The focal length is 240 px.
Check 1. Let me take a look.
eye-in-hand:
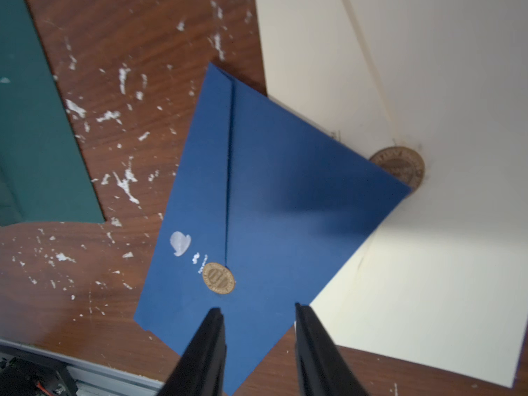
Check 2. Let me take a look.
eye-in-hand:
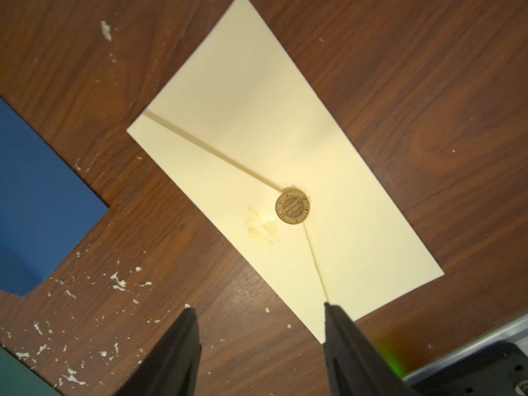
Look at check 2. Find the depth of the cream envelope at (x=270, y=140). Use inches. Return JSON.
{"value_in": 6.5}

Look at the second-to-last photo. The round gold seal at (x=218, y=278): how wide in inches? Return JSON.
{"value_in": 1.0}

